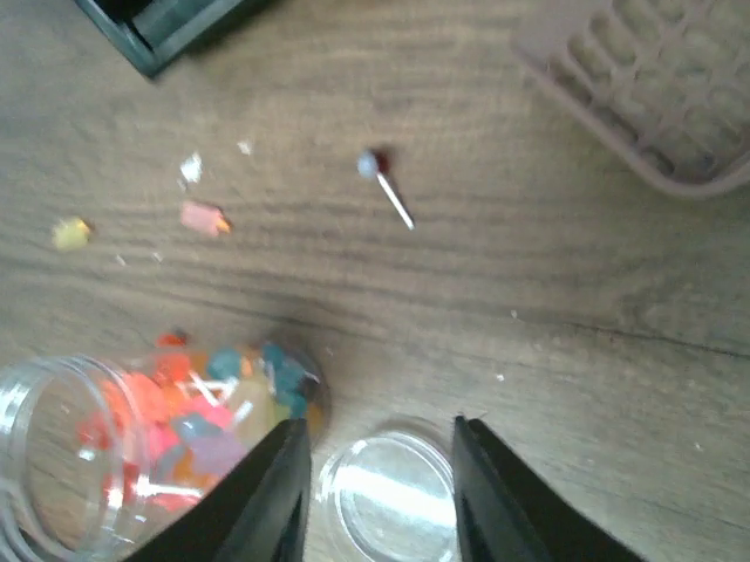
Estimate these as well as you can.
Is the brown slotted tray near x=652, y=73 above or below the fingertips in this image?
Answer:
The brown slotted tray near x=652, y=73 appears above the fingertips in the image.
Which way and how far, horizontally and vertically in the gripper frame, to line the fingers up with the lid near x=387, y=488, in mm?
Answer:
The in-plane displacement from the gripper axis to the lid near x=387, y=488 amounts to 4 millimeters to the right and 105 millimeters down.
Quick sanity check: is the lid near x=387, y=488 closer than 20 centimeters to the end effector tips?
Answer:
Yes
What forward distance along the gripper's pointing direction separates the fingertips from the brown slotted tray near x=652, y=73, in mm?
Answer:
Measured along the approach axis, the fingertips are short of the brown slotted tray near x=652, y=73 by 128 millimeters.
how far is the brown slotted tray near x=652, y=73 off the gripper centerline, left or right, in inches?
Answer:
Compared with the fingertips, the brown slotted tray near x=652, y=73 sits off to the side by 4.2 inches to the right.
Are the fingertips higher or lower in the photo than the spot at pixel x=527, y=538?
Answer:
The fingertips are higher in the photo.
